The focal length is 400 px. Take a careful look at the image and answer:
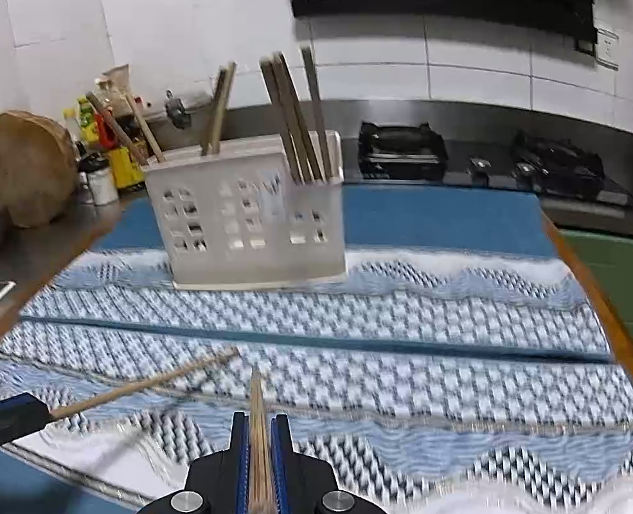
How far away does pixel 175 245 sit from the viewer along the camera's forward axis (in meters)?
0.40

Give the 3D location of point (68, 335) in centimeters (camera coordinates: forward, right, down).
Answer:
(36.2, -26.8, 7.7)

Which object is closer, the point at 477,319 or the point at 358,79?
the point at 477,319

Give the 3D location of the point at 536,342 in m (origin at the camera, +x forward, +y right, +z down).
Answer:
(0.306, 0.198, 0.065)

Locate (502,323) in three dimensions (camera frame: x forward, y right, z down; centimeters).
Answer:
(33.1, 17.2, 5.3)

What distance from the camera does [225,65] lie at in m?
1.11

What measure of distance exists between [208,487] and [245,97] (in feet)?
4.04

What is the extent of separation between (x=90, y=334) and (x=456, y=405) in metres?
0.36

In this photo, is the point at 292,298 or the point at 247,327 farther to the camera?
the point at 292,298

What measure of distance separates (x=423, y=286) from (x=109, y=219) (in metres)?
0.64

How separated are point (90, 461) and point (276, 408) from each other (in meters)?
0.15

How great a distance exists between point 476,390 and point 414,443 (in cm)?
7.0

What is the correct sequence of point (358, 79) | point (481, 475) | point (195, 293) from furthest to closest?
point (358, 79)
point (195, 293)
point (481, 475)

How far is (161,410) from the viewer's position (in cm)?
27.1

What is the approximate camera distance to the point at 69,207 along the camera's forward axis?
865 millimetres

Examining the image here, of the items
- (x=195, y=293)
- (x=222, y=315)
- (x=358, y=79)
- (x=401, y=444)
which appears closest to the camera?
(x=401, y=444)

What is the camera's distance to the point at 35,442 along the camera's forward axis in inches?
9.33

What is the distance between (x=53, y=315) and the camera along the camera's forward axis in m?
0.39

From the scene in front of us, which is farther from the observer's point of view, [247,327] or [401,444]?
[247,327]

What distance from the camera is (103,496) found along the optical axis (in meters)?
0.20

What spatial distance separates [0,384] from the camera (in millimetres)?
296

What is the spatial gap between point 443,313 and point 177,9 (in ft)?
3.94

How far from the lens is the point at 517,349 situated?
302 millimetres
